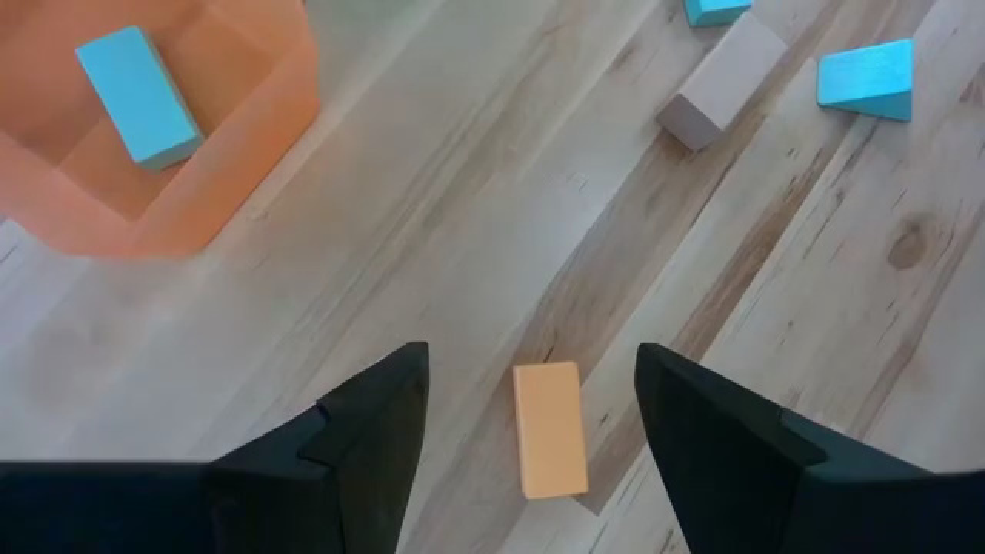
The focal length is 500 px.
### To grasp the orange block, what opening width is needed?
around 1.2 inches

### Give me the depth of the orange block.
around 9.1 inches

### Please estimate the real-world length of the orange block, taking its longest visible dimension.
around 2.4 inches

